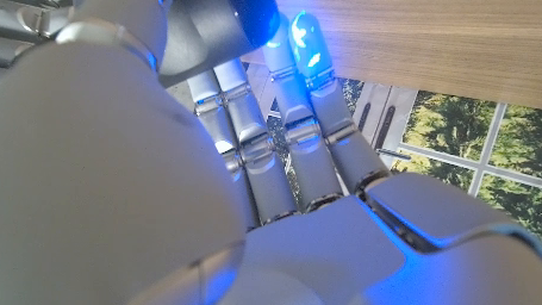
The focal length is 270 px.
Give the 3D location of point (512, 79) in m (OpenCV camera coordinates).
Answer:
(0.281, -0.078, 0.306)

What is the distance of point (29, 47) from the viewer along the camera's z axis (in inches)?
6.29

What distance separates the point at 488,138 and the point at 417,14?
0.705 feet

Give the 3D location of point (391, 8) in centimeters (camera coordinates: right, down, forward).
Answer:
(12.8, -14.0, 27.9)

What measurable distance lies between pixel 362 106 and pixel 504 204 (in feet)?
0.816

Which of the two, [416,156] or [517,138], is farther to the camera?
[416,156]

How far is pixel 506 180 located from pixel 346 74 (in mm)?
291

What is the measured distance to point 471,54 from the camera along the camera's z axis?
0.295 m

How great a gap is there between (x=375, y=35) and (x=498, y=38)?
0.414 ft

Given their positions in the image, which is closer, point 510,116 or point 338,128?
point 338,128

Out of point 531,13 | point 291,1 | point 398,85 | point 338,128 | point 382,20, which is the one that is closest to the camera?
point 338,128

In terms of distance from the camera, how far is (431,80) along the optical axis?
39.0cm

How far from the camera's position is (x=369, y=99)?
496mm

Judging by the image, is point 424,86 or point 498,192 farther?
point 424,86

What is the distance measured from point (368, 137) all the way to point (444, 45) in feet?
0.660

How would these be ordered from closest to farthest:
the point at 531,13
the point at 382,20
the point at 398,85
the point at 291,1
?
the point at 531,13 → the point at 382,20 → the point at 291,1 → the point at 398,85

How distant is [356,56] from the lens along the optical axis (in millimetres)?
424

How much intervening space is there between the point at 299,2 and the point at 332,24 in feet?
0.175

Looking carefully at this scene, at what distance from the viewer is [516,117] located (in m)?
0.356

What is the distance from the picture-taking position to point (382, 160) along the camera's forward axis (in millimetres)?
456

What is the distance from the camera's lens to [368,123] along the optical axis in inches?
19.16

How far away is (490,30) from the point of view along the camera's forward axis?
0.814 ft

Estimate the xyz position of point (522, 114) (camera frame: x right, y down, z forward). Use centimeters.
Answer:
(33.7, -4.6, 35.3)
